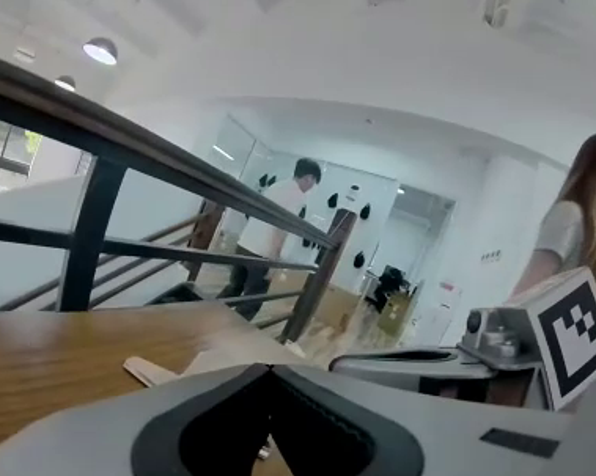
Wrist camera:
Q1. Can you tell how far the point at x=161, y=373 is from the camera?
A1. Approximately 0.8 ft.

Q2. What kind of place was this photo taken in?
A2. A bright indoor space that looks like an office

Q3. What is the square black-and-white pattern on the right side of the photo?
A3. It is a printed fiducial marker, like an ArUco tag.

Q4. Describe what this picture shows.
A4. A tilted gripper-camera view looks over a wooden surface beside a dark railing, with a person in a white shirt behind the railing and part of another person with long hair at the right edge.

